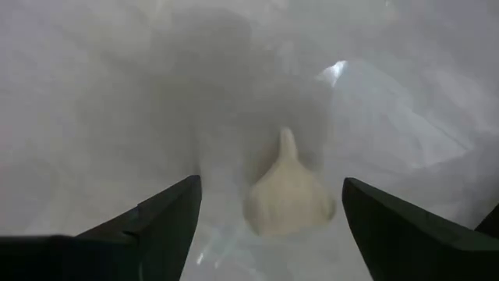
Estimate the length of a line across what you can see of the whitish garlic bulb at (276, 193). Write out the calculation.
Real size ≈ 3.3 cm
Edges: (244, 215), (311, 171)
Size in the image = √((311 − 244)² + (215 − 171)²) = 80 px
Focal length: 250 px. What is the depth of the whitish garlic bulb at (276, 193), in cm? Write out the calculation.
Depth = focal length × real size / size in the image = 250 × 3.3 / 80 = 10.3 cm
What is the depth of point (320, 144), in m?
0.117
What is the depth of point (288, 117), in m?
0.110
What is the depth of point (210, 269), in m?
0.131
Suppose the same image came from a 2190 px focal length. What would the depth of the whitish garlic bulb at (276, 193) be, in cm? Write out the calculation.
Depth = focal length × real size / size in the image = 2190 × 3.3 / 80 = 90.3 cm
